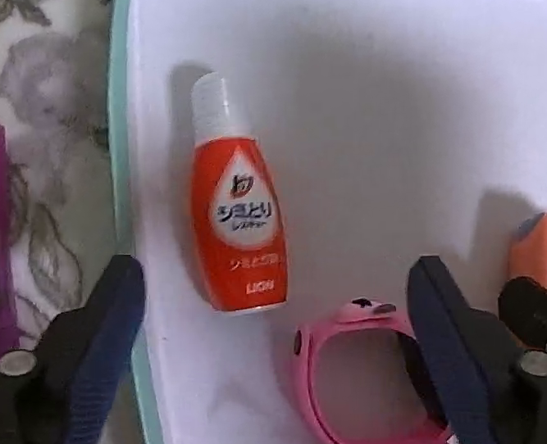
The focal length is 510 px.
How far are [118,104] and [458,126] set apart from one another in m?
0.134

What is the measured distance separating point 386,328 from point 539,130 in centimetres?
12.4

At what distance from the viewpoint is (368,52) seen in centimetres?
18.9

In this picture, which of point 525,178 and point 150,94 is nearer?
point 150,94

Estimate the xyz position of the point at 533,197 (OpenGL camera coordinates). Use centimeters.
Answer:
(11.3, 0.7, -20.0)

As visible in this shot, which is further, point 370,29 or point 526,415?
point 370,29

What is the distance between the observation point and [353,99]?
7.26 inches

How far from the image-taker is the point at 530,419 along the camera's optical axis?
0.069 m

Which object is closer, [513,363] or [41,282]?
[513,363]

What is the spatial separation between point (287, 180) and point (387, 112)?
50 mm

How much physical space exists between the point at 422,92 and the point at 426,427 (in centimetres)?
13.0

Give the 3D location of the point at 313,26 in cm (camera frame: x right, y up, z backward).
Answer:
(1.6, 7.5, -18.5)

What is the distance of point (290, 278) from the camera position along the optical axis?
0.555 feet

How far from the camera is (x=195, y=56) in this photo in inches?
6.74

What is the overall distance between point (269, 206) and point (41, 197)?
0.076 m

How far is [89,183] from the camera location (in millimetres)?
160

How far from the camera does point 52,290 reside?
0.153 m

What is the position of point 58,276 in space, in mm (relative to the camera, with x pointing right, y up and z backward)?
(-70, -20, -154)

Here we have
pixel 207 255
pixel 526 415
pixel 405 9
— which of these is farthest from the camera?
pixel 405 9

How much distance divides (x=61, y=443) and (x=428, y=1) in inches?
8.39

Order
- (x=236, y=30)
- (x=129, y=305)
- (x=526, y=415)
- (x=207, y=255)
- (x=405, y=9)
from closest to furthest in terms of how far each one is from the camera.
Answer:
1. (x=526, y=415)
2. (x=129, y=305)
3. (x=207, y=255)
4. (x=236, y=30)
5. (x=405, y=9)

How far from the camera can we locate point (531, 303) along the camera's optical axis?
15.7 centimetres

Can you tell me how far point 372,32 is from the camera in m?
0.191
